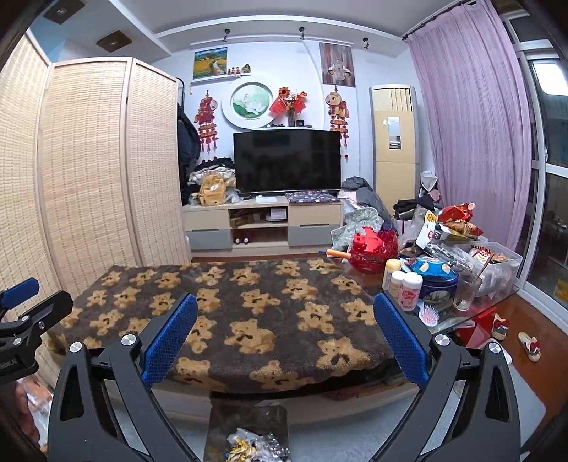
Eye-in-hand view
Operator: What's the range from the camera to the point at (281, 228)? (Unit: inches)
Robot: 79.7 in
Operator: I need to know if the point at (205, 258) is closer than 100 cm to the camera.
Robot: no
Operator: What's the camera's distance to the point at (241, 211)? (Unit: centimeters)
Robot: 195.3 cm
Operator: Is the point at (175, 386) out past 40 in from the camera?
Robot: no
